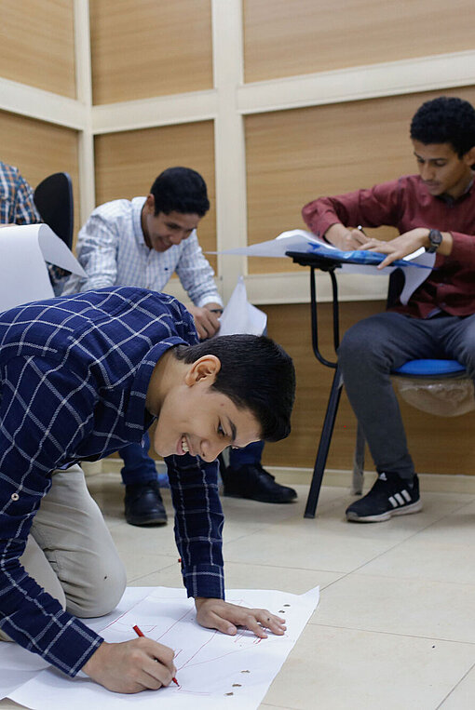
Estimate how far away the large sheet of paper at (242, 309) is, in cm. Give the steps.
Opposite edges: (241, 278), (241, 334)
True size ≈ 17.1 cm
Apparent size = 334 - 278 = 56 px
Focal length ≈ 840 px
Distance from the camera = focal length · true size / apparent size = 840 · 17.1 / 56 = 256.5 cm
